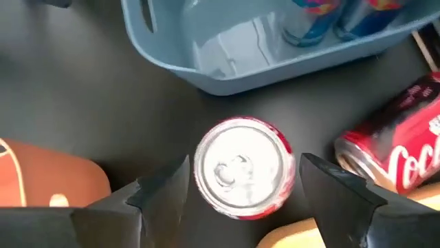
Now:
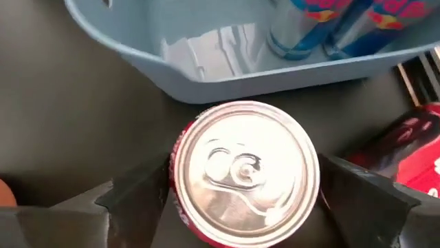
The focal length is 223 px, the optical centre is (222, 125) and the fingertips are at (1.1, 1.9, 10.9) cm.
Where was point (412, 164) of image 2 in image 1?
[411, 127]
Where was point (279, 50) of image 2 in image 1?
[292, 40]
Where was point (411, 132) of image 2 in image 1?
[412, 100]
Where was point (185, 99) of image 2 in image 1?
[218, 93]
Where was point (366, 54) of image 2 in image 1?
[374, 32]
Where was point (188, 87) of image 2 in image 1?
[218, 84]
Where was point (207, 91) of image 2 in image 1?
[235, 85]
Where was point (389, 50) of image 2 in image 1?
[399, 24]
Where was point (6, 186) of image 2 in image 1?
[101, 169]
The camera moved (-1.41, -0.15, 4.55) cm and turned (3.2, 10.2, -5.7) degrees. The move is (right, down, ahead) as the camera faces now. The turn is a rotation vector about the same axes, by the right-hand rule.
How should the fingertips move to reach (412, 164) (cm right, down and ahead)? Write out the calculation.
In image 1: (411, 127)
Lens distortion: small
Corrected for the turn = (411, 127) rotated by (-3.2, -10.2, 5.7) degrees = (350, 153)
Parallax in x = 350 - 412 = -62 px
Pixels from centre = 350 - 222 = 128 px
Depth = (focal length · move right - pixels from centre · move ahead) / parallax = (223 · (-1.41) - 128 · 4.55) / (-62) = (-314.43 - 582.4) / (-62) = -896.83 / (-62) = 14.5 cm
Right of the camera ≈ 12.6 cm
Down from the camera ≈ 2.6 cm
From the fingertips = (right, down, depth) - fingertips = (12.6, 2.6, 14.5) - (1.1, 1.9, 10.9) = (11.5, 0.7, 3.6) cm
Is that point where the fingertips would close? no
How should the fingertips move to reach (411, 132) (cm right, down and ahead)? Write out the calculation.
In image 1: (412, 100)
Lens distortion: small
Corrected for the turn = (412, 100) rotated by (-3.2, -10.2, 5.7) degrees = (352, 130)
Parallax in x = 352 - 411 = -59 px
Pixels from centre = 352 - 222 = 130 px
Depth = (focal length · move right - pixels from centre · move ahead) / parallax = (223 · (-1.41) - 130 · 4.55) / (-59) = (-314.43 - 591.5) / (-59) = -905.93 / (-59) = 15.4 cm
Right of the camera = (x - centre x) · depth / focal length = (411 - 222) · 15.4 / 223 = 13.1 cm
Down from the camera = (y - centre y) · depth / focal length = (132 - 125) · 15.4 / 223 = 0.5 cm
From the fingertips = (right, down, depth) - fingertips = (13.1, 0.5, 15.4) - (1.1, 1.9, 10.9) = (12.0, -1.4, 4.5) cm
Is that point where the fingertips would close? no
